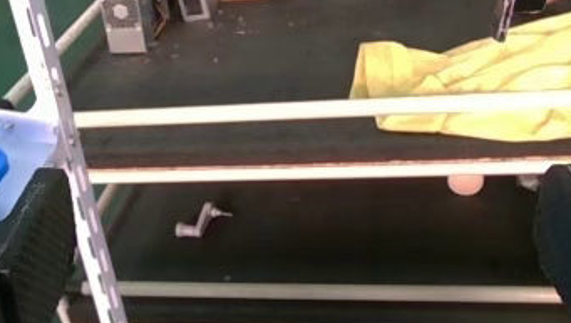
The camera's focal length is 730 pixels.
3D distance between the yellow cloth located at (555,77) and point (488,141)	14 cm
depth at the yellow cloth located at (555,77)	111 cm
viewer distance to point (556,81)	111 cm
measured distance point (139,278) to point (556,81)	86 cm
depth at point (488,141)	116 cm
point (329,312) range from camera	138 cm
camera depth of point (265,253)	150 cm
